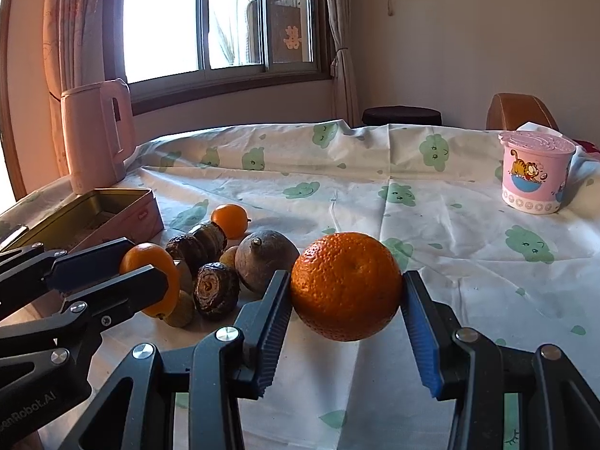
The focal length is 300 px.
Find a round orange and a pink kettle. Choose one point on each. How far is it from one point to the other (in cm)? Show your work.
Round orange: at (345, 278), depth: about 10.3 cm
Pink kettle: at (97, 116), depth: about 40.1 cm
Gap across the image: about 51.5 cm
Depth gap = 40.1 - 10.3 = 29.8 cm
Distance = sqrt(gap across the image^2 + depth gap^2) = sqrt(51.5^2 + 29.8^2) = 59.5 cm
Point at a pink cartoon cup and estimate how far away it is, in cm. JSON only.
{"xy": [536, 159], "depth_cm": 27.5}
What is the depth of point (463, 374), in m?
0.065
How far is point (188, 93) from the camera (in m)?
1.283
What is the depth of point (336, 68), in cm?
225.5
